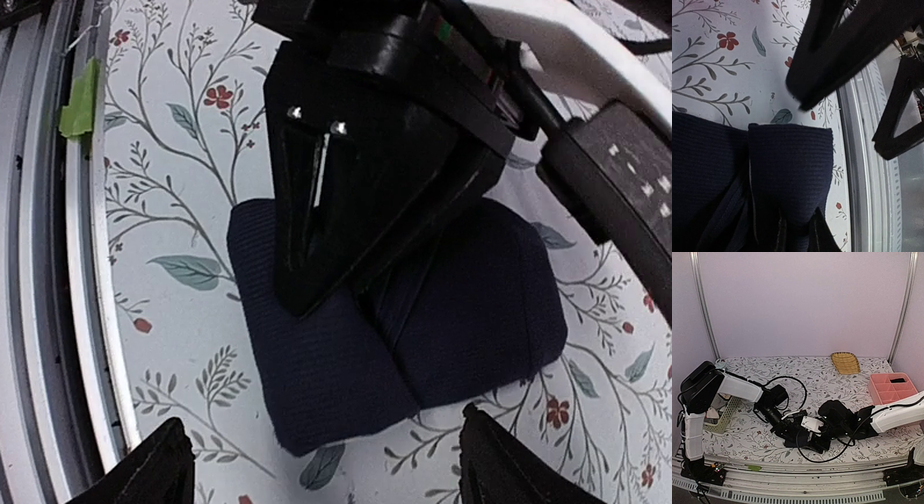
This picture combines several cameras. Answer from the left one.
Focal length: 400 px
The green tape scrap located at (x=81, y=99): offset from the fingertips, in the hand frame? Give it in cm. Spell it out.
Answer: Left fifteen centimetres, up eight centimetres, forward sixteen centimetres.
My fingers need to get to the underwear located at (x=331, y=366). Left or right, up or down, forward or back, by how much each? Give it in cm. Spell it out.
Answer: Right zero centimetres, up zero centimetres, forward three centimetres.
